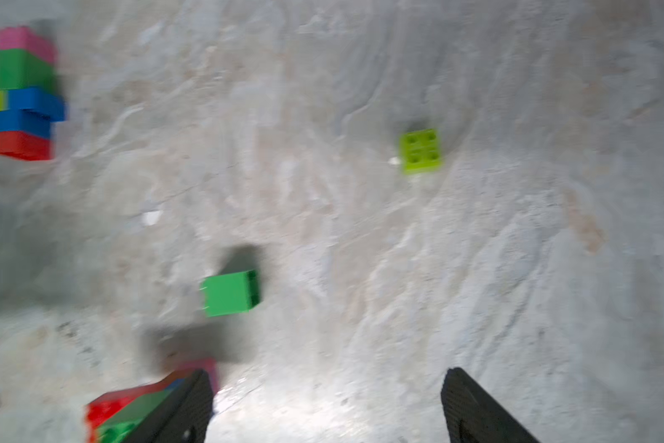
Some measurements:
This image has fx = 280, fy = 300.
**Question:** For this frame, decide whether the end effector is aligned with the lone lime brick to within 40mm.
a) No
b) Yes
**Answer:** a) No

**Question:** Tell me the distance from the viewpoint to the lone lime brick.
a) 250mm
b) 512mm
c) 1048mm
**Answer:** a) 250mm

